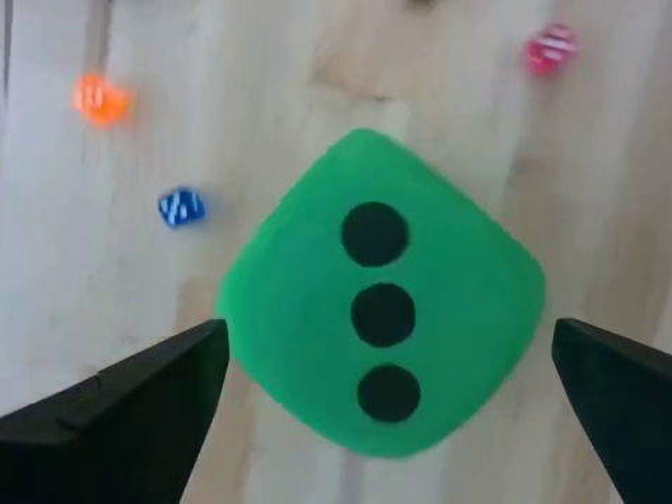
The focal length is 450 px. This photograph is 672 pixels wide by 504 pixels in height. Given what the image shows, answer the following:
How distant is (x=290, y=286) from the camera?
4.51 inches

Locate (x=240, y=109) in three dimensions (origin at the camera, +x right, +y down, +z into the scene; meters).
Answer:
(-0.040, -0.060, 0.193)

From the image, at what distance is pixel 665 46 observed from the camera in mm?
175

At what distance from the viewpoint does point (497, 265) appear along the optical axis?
11.2cm

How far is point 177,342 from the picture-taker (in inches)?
3.60

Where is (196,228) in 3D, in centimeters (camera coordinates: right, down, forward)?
(-6.1, -1.0, 20.1)

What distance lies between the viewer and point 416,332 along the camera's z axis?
11.5 centimetres

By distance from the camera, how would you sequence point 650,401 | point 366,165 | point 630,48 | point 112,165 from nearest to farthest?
point 650,401
point 366,165
point 630,48
point 112,165

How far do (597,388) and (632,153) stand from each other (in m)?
0.133

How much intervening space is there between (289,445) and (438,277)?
13.7cm

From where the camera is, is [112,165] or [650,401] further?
[112,165]

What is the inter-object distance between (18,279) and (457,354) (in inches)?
7.97

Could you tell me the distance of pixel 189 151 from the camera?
0.198 metres

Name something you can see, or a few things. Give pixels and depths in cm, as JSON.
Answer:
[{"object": "green die", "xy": [384, 315], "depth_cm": 11.5}]

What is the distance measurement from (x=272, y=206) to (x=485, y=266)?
4.30 inches

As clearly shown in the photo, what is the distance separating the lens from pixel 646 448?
7.6 cm

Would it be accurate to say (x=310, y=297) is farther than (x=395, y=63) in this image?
No

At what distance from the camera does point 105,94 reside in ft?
0.619
